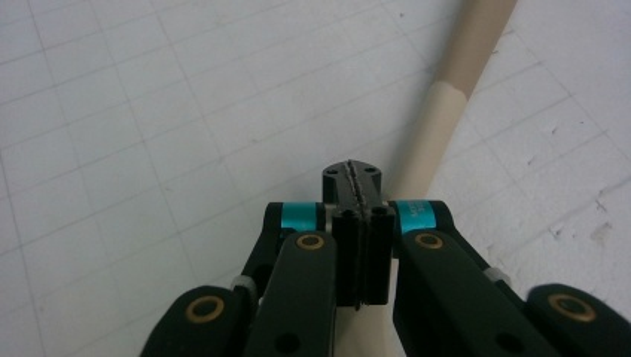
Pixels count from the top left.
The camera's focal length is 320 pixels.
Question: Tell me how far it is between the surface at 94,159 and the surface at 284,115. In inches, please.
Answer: 2.9 inches

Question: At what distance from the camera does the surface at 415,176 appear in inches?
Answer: 4.5 inches

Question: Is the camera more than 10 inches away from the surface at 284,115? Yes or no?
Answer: No

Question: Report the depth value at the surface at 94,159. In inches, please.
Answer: 4.7 inches

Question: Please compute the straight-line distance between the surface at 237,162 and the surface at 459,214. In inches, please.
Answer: 3.3 inches

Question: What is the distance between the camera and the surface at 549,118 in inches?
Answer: 5.2 inches

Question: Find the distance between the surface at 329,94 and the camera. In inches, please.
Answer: 5.2 inches

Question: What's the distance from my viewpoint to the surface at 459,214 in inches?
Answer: 4.6 inches

